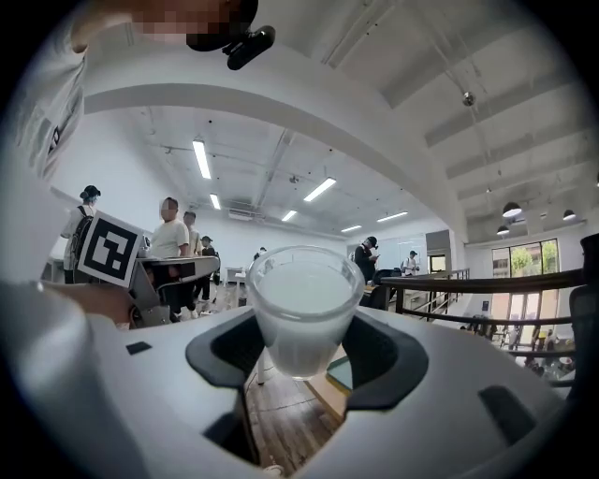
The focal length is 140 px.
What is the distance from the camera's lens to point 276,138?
8.237 feet

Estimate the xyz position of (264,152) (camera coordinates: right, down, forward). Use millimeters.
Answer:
(-854, -1995, 2885)

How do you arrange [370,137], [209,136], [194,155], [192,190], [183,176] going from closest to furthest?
1. [370,137]
2. [209,136]
3. [194,155]
4. [183,176]
5. [192,190]

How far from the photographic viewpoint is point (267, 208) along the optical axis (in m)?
5.955

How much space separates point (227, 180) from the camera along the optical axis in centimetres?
398.3

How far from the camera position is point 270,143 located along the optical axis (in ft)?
8.677

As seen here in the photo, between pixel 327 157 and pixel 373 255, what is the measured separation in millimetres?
2603

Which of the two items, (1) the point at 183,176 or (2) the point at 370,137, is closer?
(2) the point at 370,137

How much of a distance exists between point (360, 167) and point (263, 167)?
2.668m

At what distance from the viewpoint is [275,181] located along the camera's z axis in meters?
4.292

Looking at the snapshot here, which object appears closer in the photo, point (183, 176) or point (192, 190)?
point (183, 176)

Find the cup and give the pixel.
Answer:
[303,313]

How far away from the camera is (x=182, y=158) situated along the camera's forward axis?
2.755m

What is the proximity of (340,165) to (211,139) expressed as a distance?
10.518 feet

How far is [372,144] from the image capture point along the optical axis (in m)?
1.140

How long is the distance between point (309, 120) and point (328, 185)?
2238 millimetres

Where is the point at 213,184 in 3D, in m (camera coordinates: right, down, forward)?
(-2.959, -1.831, 4.149)

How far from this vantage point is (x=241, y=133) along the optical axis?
91.99 inches
